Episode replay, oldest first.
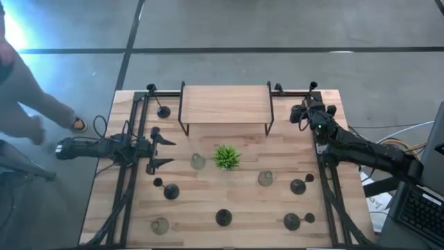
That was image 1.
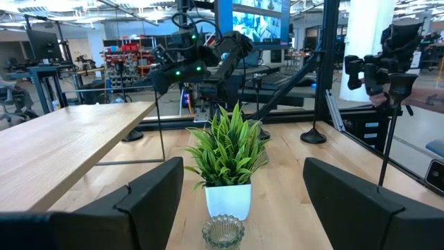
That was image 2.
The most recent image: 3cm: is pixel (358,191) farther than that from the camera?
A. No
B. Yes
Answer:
B
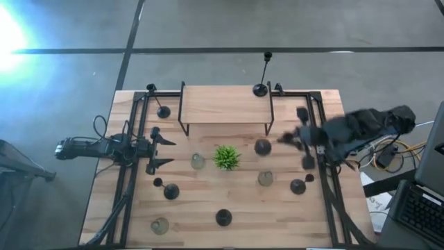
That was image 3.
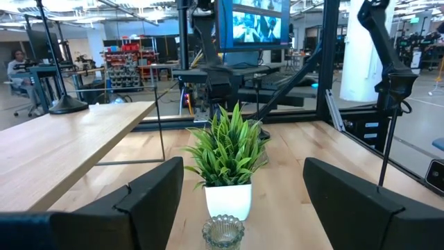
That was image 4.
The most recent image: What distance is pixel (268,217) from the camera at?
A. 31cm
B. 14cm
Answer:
A
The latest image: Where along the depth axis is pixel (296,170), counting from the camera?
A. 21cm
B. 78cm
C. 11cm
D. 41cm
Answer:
D
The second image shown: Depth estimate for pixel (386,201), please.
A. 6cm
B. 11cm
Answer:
A
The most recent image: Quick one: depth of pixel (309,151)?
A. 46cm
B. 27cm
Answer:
A
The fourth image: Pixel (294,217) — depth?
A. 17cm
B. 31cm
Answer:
B
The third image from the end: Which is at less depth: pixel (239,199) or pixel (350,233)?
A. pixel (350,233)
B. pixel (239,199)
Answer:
A
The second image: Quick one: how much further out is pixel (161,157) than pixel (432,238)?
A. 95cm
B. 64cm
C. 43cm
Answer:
C
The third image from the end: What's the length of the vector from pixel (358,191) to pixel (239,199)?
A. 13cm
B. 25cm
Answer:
B
